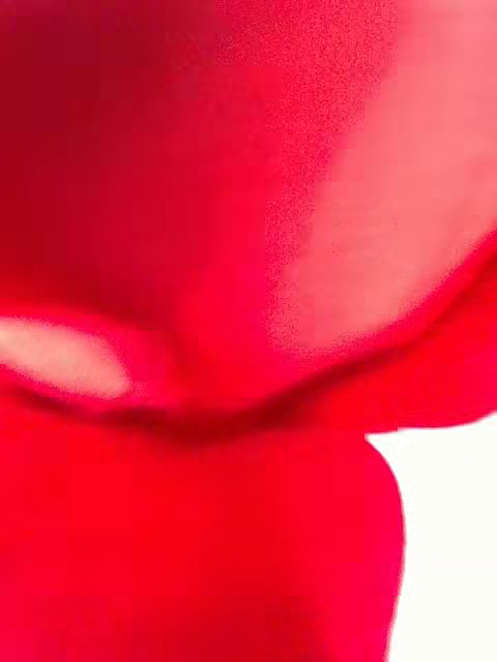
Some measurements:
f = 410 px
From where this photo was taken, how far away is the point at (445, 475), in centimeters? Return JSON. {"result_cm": 8.3}
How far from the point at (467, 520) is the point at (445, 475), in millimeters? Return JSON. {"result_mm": 12}
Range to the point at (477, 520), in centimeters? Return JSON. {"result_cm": 8.5}
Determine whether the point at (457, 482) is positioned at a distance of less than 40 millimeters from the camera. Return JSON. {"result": false}
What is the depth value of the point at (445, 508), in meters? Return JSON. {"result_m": 0.085}
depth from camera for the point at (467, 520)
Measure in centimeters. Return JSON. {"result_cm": 8.5}
